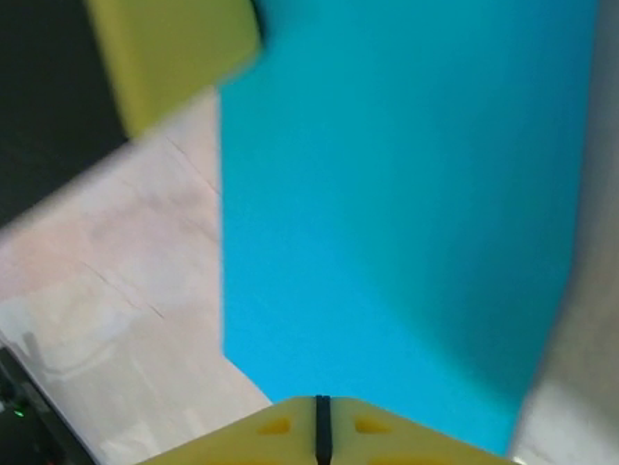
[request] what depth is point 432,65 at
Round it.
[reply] Looks like 9 cm.
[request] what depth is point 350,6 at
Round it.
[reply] Looks like 10 cm.
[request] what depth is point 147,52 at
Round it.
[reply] Looks like 10 cm.
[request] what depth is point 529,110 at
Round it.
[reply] Looks like 8 cm.
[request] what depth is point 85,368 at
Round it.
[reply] Looks like 31 cm.
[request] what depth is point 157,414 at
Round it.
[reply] Looks like 25 cm.
